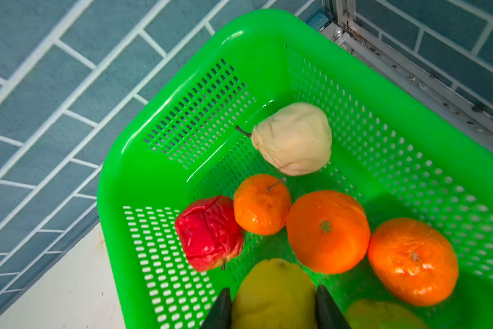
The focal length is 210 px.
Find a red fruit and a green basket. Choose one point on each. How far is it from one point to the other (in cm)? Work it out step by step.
Red fruit: at (208, 232), depth: about 20.3 cm
Green basket: at (258, 31), depth: about 21.4 cm
Gap across the image: about 19.3 cm
Depth gap = 21.4 - 20.3 = 1.1 cm
Total distance = sqrt(gap across the image^2 + depth gap^2) = sqrt(19.3^2 + 1.1^2) = 19.3 cm
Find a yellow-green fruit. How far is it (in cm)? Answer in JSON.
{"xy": [274, 319], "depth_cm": 7.4}
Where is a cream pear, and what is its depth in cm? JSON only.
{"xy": [293, 138], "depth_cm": 19.4}
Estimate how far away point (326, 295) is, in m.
0.086
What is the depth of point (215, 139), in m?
0.291
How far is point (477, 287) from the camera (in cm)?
16.7
